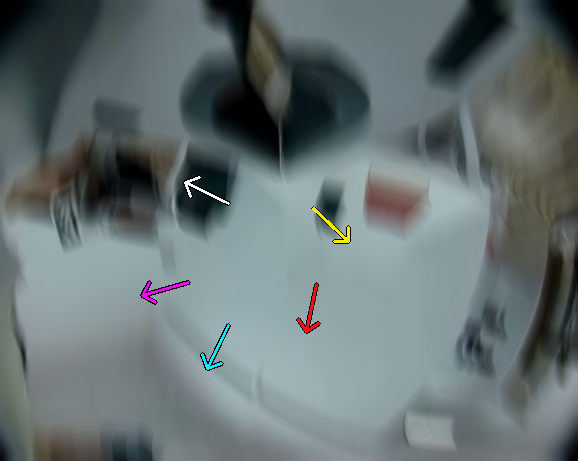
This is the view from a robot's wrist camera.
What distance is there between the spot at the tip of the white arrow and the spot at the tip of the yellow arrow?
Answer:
Approx. 135.9 cm.
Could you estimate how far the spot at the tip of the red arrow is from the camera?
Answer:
Approx. 83.6 cm.
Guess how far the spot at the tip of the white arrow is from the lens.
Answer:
Approx. 118.5 cm.
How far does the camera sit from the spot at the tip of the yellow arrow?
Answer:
Approx. 87.1 cm.
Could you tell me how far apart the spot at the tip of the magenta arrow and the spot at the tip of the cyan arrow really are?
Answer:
Approx. 102.2 cm.
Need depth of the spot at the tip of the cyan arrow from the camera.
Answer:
Approx. 95.4 cm.
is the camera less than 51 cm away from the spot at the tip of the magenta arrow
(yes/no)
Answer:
No.
